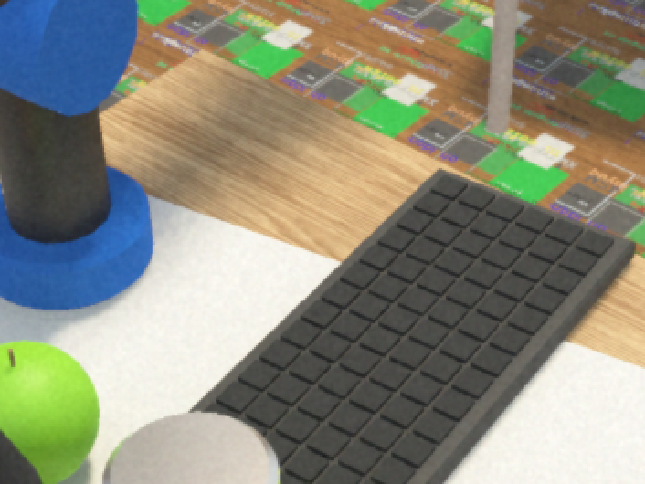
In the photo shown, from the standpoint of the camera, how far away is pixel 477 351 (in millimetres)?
834

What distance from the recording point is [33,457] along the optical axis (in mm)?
742

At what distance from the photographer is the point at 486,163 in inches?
78.95

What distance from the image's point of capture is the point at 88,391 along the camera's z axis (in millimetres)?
765

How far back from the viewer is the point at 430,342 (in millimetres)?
836

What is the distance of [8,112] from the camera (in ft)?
2.701

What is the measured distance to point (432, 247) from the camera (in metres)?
0.896

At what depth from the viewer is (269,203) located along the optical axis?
3.147ft

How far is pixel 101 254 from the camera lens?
34.27 inches
